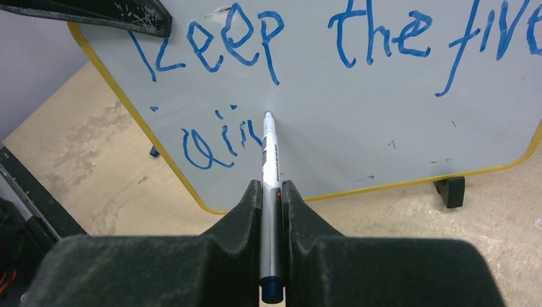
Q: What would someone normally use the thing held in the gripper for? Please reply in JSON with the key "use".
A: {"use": "writing or drawing on a whiteboard"}
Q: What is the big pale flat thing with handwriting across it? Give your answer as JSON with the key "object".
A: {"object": "whiteboard"}
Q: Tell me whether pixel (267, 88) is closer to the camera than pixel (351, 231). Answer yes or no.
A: yes
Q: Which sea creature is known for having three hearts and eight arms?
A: The octopus has three hearts and eight arms.
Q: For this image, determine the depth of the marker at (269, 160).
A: ~16.0 cm
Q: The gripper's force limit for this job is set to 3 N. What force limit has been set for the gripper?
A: 3 N
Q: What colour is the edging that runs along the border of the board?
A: The edging along the board's border is yellow.
